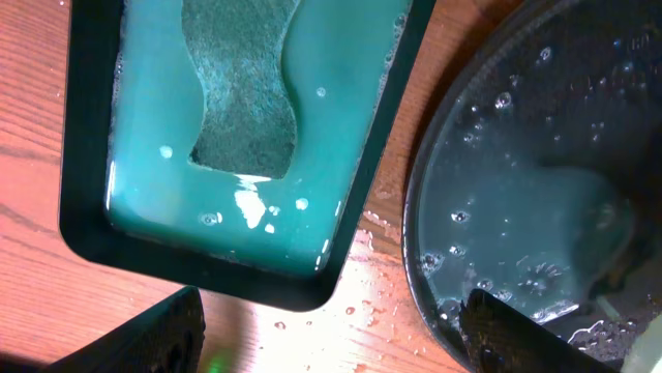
axial distance tip to the sponge = 7 in.
alignment offset from the gripper axis to the sponge = 3 in to the left / 3 in up.
the soapy green tray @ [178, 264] L/R of the fingertips = Left.
TCP to the soapy green tray along tool axis = 5 in.
